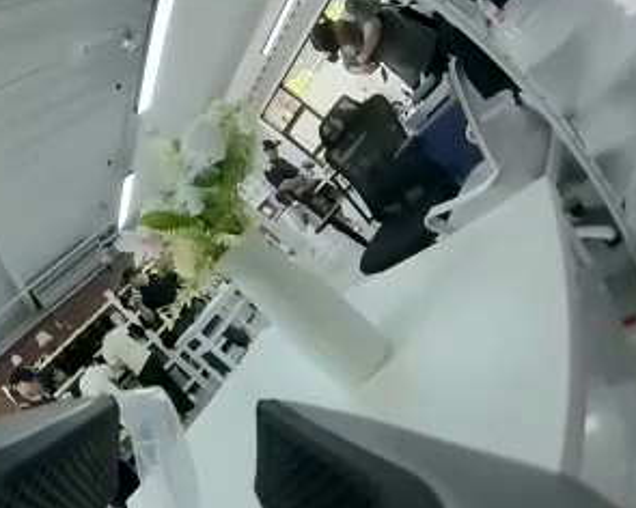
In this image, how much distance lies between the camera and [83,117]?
2.334 meters

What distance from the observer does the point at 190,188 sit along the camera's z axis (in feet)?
0.940

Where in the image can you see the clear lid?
[158, 478]

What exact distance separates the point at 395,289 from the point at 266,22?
461.5 centimetres

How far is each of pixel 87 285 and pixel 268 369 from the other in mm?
4315

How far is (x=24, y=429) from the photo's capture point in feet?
0.184

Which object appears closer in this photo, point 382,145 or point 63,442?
point 63,442

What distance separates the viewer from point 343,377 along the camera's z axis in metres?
0.404

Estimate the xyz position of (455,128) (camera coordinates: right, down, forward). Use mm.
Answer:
(684, -580, 1577)

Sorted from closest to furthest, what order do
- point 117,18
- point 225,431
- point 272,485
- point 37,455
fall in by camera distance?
point 37,455, point 272,485, point 225,431, point 117,18

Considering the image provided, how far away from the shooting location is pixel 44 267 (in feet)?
11.201

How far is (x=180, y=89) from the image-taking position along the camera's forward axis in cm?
358.4

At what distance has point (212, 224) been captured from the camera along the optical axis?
1.093 ft

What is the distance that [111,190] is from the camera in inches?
149.89

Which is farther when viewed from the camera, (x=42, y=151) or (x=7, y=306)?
(x=7, y=306)

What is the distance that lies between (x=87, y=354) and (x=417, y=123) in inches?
173.24

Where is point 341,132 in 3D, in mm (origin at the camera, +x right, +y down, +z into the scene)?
(160, -693, 1895)

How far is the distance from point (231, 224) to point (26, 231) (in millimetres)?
3771
